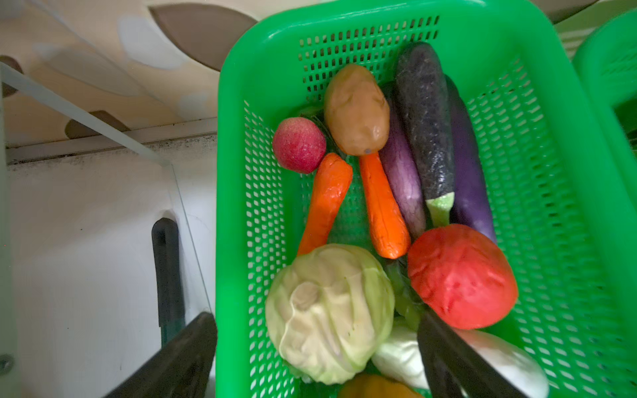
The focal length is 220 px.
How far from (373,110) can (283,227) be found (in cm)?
13.2

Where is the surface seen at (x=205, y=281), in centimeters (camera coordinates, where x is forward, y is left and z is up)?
(24.5, 12.4, -8.5)

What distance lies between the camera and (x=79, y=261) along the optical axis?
263 millimetres

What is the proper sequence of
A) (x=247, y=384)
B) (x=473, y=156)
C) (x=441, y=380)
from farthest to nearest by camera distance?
1. (x=473, y=156)
2. (x=247, y=384)
3. (x=441, y=380)

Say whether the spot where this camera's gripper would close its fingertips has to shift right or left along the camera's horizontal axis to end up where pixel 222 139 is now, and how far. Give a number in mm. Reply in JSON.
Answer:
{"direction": "left", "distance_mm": 73}

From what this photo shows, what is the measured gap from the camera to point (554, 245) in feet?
0.530

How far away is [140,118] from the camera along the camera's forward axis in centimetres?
28.9

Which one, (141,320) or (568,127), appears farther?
(141,320)

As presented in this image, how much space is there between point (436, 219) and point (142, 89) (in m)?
0.339

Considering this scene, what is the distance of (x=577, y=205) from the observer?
147 millimetres

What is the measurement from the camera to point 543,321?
0.172 metres

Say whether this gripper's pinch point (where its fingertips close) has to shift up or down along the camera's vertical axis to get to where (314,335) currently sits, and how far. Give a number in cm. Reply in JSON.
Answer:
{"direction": "down", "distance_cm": 2.6}

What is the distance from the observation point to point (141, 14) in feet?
0.604

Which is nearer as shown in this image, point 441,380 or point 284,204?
point 441,380

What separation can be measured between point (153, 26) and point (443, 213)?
29.6 cm

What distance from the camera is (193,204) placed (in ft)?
0.873

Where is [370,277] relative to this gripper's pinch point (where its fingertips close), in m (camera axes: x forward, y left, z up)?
(0.056, -0.036, 0.001)

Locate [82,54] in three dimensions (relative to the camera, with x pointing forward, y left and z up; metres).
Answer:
(0.208, 0.221, 0.126)

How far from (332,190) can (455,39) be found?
172mm

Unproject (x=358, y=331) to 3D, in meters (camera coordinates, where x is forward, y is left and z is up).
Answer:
(0.134, -0.025, -0.075)

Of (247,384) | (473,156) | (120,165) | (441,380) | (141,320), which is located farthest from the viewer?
(120,165)

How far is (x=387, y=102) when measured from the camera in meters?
0.216

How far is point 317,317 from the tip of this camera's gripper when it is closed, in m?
0.043

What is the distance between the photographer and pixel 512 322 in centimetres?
19.3

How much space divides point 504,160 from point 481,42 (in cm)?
10.0

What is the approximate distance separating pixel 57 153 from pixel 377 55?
16.98 inches

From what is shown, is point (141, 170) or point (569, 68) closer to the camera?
point (569, 68)
